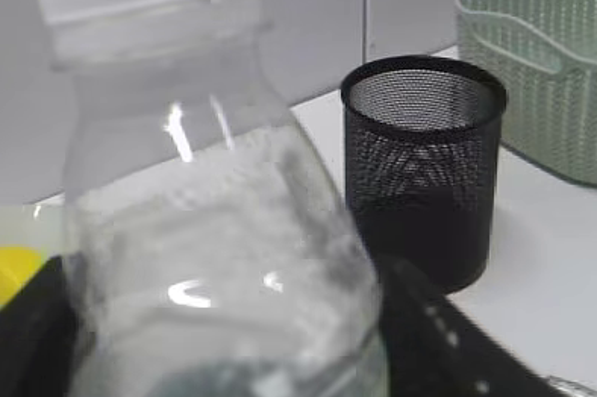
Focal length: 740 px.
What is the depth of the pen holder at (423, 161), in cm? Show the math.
True span ≈ 7.3 cm
Opposite edges: (346, 163), (496, 181)
Span in pixels = √((496 - 346)² + (181 - 163)²) = 151 px
Depth = focal length × true span / span in pixels = 740 × 7.3 / 151 = 35.8 cm
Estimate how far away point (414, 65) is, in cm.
41.0
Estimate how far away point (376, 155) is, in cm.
36.5
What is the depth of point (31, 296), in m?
0.10
